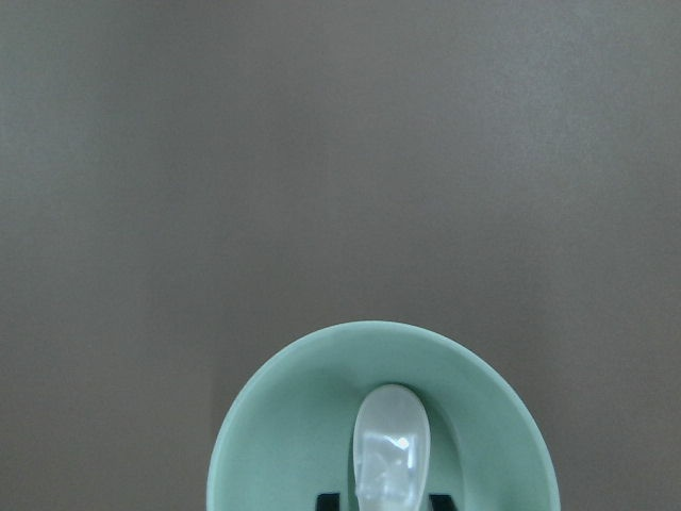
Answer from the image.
Input: Estimate how far from the lens the spot at pixel (448, 215) is. [meters]
Output: 0.266 meters.
Input: Which of these two is further from the camera: the spot at pixel (33, 146), the spot at pixel (558, 163)?
Output: The spot at pixel (33, 146).
Input: Which is nearest the camera out of the spot at pixel (162, 317) and the spot at pixel (310, 452)?
Output: The spot at pixel (310, 452).
Input: what is distance of the spot at pixel (109, 66) to the camera
[meters]
Output: 0.329 meters.
Input: Where along the depth axis is the spot at pixel (259, 298), counting from the camera (meters)?
Output: 0.274 meters.
Input: If you measured straight from the spot at pixel (109, 66) to the spot at pixel (33, 146) with a ruler, what would you get (meters)?
Output: 0.073 meters.
